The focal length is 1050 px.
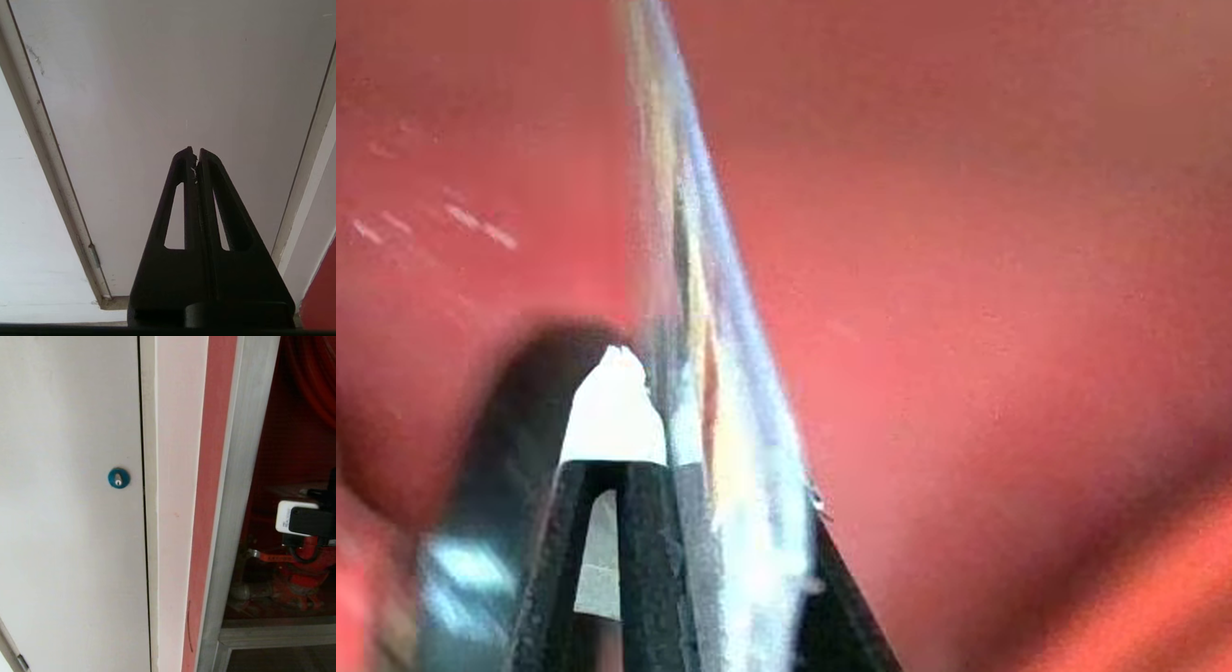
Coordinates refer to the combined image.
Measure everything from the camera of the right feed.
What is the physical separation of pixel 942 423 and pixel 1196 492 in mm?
57

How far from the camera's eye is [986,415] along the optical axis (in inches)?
9.86

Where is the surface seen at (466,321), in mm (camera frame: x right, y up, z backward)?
(-80, 4, -254)

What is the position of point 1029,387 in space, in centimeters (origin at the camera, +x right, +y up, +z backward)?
(5.3, -1.2, -24.7)

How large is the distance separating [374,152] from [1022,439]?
0.535 ft

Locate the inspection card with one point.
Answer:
(729,563)

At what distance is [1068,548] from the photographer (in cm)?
26.4

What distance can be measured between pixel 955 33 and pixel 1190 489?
0.116m

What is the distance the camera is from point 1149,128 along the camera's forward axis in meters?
0.219

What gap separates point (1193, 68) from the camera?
0.702 feet

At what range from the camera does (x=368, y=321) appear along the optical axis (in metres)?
0.256

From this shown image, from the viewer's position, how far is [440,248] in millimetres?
244

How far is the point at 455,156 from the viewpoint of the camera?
233mm

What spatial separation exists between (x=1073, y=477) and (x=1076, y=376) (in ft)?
0.086

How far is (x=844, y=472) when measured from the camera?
26.3 cm
